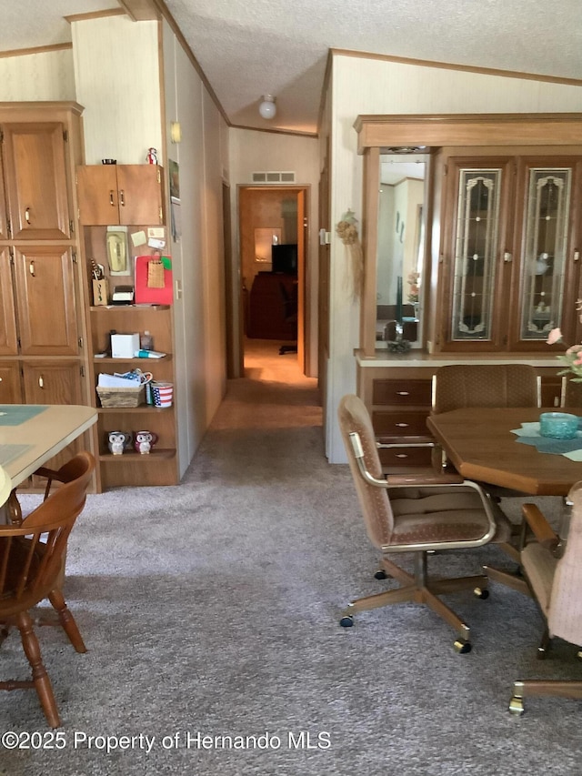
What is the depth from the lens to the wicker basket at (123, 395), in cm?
381.2
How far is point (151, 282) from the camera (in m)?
3.736
